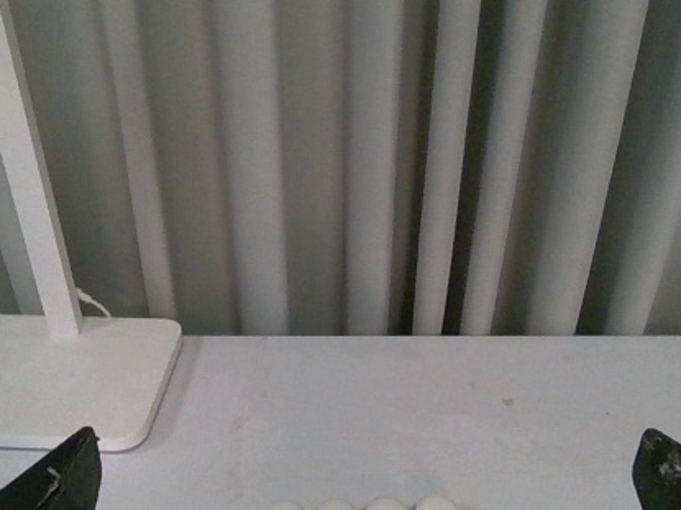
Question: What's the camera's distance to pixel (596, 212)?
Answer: 55.6 cm

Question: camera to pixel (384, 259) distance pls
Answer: 58.7 cm

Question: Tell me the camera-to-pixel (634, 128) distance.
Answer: 55.7 cm

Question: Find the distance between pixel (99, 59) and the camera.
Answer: 53.1 cm

